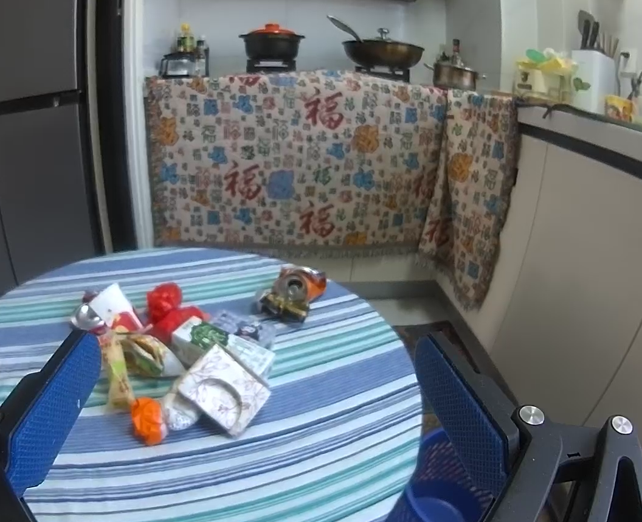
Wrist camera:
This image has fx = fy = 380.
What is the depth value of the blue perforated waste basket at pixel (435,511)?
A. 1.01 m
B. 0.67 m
B. 0.67 m
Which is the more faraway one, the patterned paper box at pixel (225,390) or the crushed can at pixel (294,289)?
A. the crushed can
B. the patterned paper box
A. the crushed can
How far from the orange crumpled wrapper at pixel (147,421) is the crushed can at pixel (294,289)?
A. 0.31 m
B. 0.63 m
A. 0.31 m
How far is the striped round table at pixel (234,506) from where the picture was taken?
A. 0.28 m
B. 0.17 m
A. 0.28 m
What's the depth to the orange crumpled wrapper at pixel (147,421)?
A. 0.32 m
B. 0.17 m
A. 0.32 m
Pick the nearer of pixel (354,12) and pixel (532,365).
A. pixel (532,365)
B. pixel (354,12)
A. pixel (532,365)
